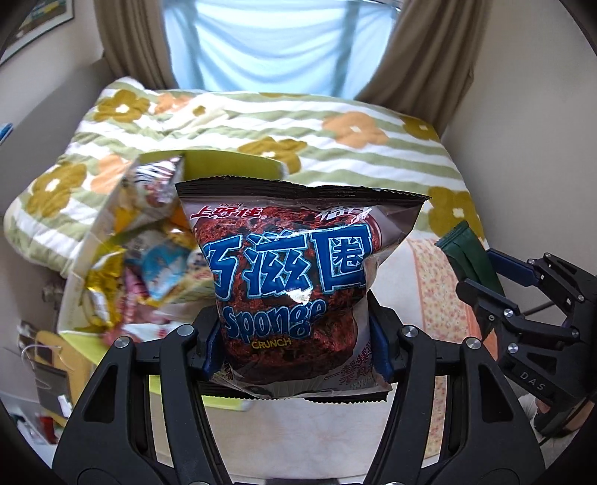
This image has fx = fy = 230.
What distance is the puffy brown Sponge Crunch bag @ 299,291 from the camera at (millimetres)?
about 66 mm
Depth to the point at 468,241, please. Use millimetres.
about 150 mm
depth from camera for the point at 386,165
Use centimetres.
about 79.4 cm
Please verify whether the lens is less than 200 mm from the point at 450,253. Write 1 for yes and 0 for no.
1
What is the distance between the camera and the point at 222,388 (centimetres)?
about 8.2 cm
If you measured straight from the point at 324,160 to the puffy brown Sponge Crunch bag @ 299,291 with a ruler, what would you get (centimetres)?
about 75.7 cm
